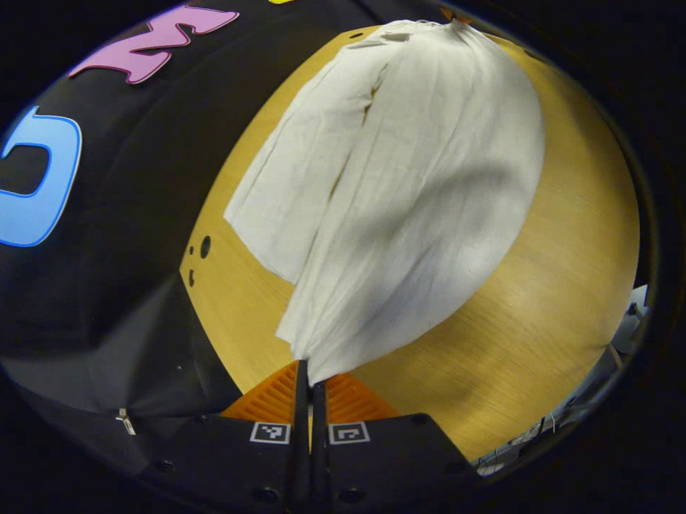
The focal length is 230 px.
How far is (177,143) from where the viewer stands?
336 millimetres

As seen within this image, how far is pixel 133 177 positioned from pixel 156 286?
1.085 feet

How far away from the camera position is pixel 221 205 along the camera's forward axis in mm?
442

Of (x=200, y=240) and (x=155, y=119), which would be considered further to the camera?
(x=200, y=240)

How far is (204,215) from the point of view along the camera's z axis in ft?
1.59

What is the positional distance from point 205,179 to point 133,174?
0.19 m

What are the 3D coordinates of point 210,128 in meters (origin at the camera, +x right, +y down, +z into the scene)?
(-0.288, -0.341, 0.380)

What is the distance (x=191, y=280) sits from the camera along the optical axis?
0.48 m

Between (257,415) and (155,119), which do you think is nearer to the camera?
(257,415)

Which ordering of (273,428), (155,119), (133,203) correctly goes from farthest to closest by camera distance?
(133,203) > (155,119) > (273,428)

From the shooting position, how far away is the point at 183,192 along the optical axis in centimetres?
42.1

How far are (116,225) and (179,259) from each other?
0.749ft

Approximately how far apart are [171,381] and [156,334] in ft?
0.52

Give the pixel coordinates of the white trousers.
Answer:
(412,185)

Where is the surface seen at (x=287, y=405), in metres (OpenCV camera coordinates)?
(-0.023, 0.080, 0.084)

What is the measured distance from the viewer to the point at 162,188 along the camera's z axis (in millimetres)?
365

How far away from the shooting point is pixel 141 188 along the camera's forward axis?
1.041 feet

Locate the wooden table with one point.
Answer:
(541, 300)

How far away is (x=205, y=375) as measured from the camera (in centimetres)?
48.0
